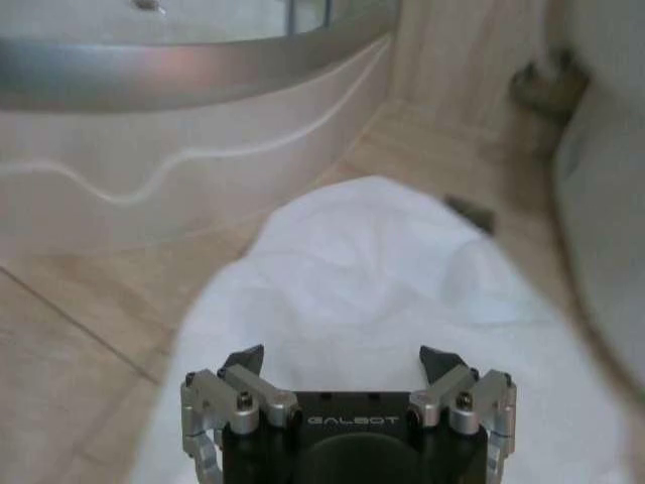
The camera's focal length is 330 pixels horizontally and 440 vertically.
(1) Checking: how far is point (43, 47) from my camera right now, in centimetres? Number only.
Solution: 31.8
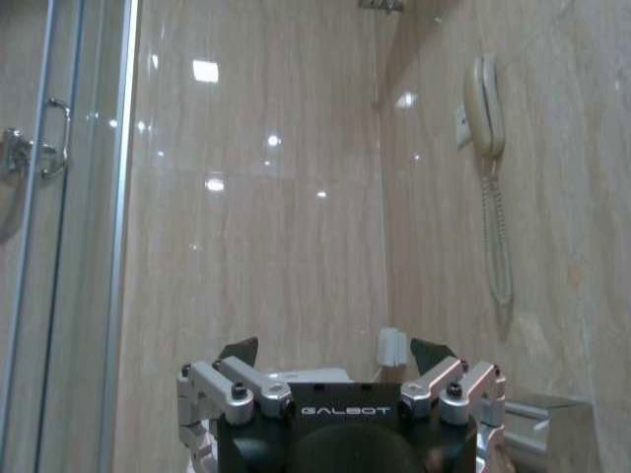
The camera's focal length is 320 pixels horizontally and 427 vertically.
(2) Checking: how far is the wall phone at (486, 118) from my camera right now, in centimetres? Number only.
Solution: 80.7
